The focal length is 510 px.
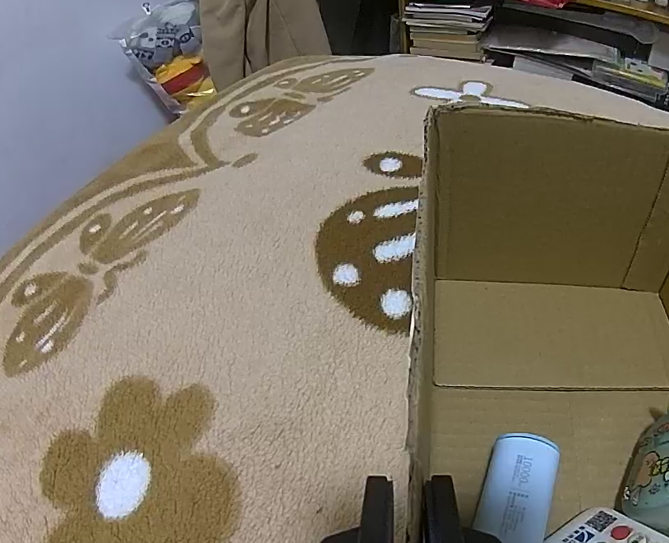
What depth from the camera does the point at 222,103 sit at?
0.55 meters

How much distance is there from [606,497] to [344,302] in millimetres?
163

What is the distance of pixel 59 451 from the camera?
0.753ft

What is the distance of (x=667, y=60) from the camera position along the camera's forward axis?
892 millimetres

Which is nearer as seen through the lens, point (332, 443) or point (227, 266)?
point (332, 443)

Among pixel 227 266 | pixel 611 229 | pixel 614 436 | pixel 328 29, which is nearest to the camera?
pixel 614 436

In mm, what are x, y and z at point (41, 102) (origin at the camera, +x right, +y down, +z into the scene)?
(-671, -409, 974)

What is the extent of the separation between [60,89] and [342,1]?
2.280 ft

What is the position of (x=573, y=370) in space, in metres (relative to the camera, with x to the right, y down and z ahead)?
(0.113, 0.045, 0.220)

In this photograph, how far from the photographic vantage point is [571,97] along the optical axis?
458 mm

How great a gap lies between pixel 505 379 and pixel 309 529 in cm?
11.2

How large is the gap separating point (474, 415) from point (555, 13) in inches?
42.52

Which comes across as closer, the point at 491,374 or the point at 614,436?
the point at 614,436

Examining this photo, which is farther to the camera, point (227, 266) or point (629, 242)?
point (227, 266)

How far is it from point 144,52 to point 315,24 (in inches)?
15.73

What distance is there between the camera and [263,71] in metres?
0.62

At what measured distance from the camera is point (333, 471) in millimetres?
201

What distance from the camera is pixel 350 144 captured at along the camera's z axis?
402 mm

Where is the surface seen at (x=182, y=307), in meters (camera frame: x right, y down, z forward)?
(-0.090, 0.019, 0.292)

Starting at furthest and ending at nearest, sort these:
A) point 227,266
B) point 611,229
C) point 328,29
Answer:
point 328,29
point 227,266
point 611,229

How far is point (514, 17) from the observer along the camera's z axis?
3.385ft

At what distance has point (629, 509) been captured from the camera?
155 millimetres

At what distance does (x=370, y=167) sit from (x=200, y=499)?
0.843ft
